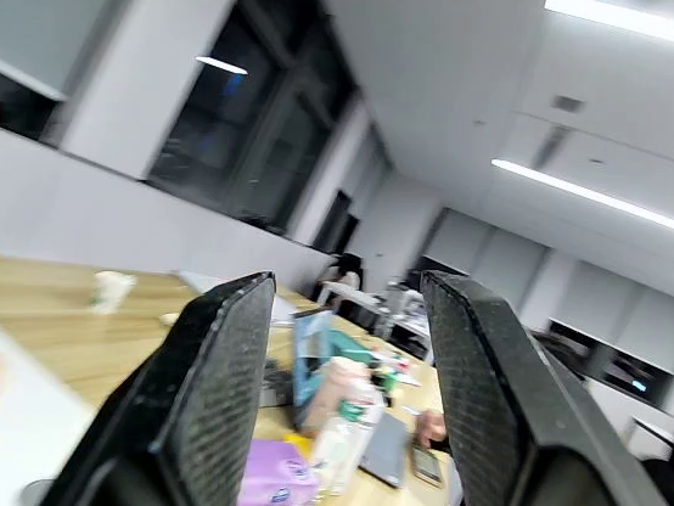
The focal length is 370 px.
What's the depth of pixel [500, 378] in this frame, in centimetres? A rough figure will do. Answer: 6 centimetres
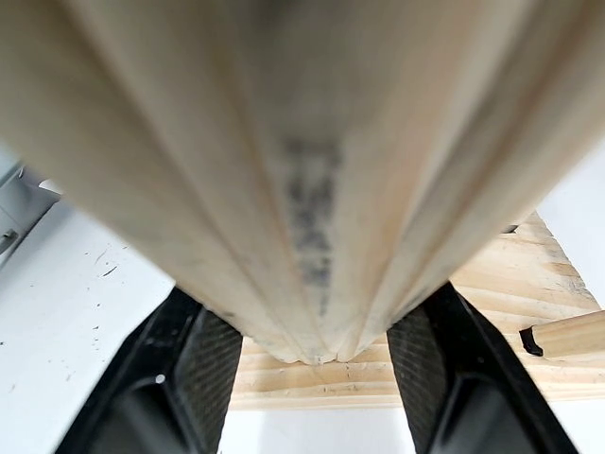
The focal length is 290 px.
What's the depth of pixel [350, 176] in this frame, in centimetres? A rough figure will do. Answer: 4 centimetres
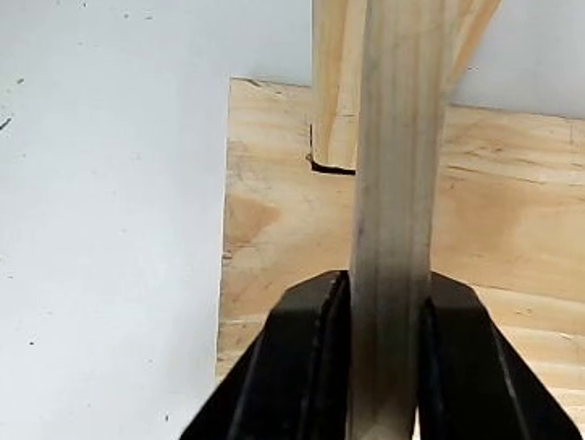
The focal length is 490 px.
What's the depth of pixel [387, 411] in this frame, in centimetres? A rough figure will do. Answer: 9 centimetres
